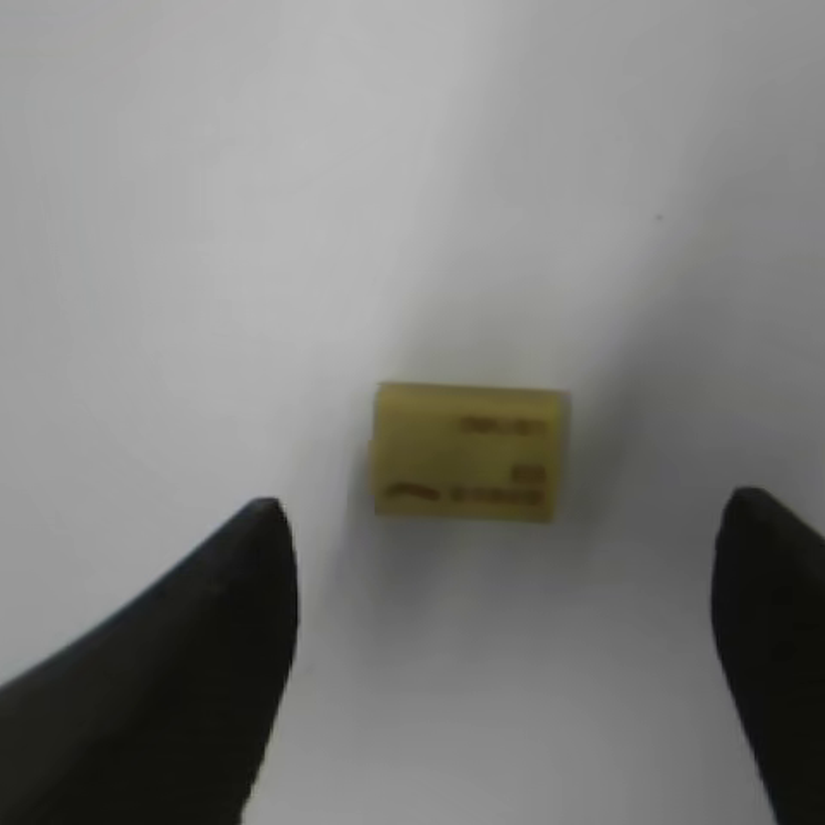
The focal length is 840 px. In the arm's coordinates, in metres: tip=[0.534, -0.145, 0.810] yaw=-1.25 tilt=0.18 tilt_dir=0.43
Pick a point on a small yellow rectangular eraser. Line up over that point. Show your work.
Small yellow rectangular eraser: at (468, 451)
Where the gripper would land: (507, 497)
Gap right in the picture ≈ -0.007 m
Gap up in the picture ≈ 0.009 m
Picture right, in the arm's axes = (cos(yaw), sin(yaw)) = (cos(-1.25), sin(-1.25)) = (0.315, -0.949)
Picture up, in the arm's axes = (-sin(yaw), cos(yaw)) = (0.949, 0.315)
Move = gap right × picture right + gap up × picture up = -0.007 × (0.315, -0.949) + 0.009 × (0.949, 0.315) = (0.006, 0.009) m
New position = tip + move = (0.534, -0.145) + (0.006, 0.009) = (0.540, -0.136) m
Length of the move = √(0.006² + 0.009²) = 0.011 m
Lined up already (within 0.02 m)? 0.011 < 0.02, so yes
